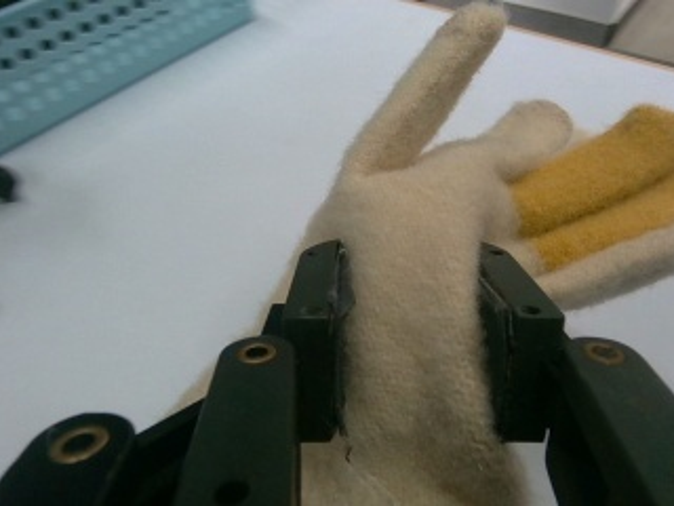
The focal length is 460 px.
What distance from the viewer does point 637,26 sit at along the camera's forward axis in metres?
1.297

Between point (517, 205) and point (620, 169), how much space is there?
2.7 cm

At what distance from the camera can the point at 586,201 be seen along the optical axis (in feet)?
0.363

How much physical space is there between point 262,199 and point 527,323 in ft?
0.771

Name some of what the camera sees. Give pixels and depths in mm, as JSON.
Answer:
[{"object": "cream glove", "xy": [422, 306], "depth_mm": 84}]

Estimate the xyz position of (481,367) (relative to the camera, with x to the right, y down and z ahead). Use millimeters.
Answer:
(25, 20, 79)

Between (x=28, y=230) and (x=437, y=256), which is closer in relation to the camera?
(x=437, y=256)

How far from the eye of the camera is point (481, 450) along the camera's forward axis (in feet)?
0.255

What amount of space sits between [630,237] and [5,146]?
40.6 cm

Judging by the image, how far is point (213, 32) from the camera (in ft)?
1.377

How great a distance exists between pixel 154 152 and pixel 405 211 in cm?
28.4

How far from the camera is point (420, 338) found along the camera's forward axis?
83 millimetres

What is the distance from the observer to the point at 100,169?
1.071 feet

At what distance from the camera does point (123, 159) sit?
0.331 meters

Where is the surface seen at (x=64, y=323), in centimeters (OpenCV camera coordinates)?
(-14.4, 3.7, 25.0)

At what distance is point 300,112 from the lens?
13.43 inches

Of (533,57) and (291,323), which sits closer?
(291,323)

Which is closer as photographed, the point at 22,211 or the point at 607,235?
the point at 607,235
